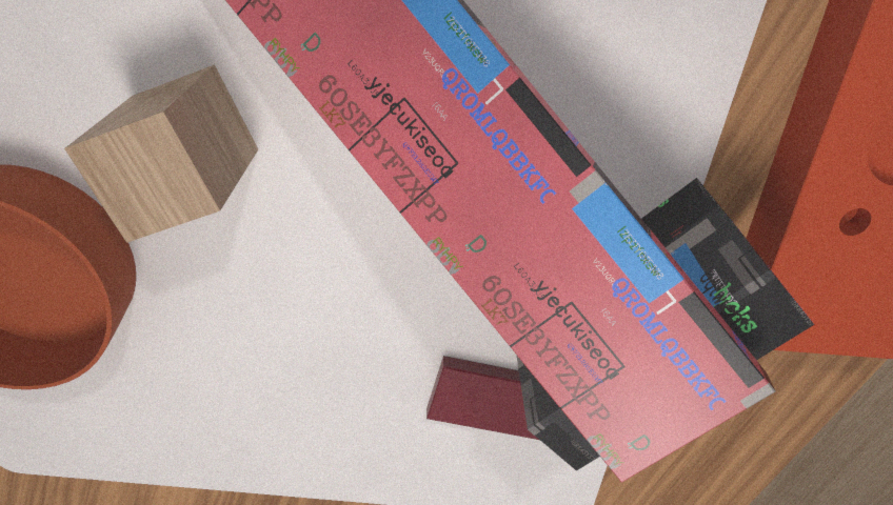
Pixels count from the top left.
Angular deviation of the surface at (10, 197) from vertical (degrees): 2
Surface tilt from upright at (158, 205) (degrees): 90
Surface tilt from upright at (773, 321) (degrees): 90
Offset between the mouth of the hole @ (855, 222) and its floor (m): 0.011
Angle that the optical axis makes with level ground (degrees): 60
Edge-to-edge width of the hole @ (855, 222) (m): 0.013
